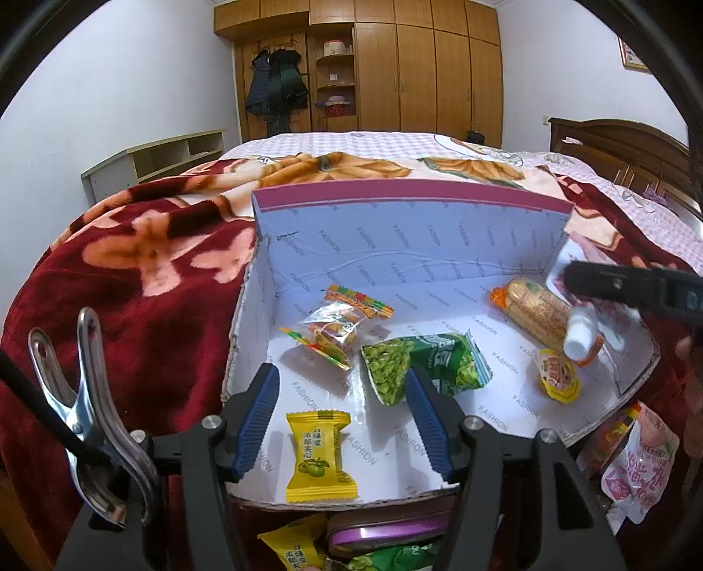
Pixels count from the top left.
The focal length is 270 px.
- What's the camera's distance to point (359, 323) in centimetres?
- 16.0 cm
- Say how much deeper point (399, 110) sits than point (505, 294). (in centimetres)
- 196.5 cm
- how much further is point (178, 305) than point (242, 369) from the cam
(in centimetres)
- 7.2 cm
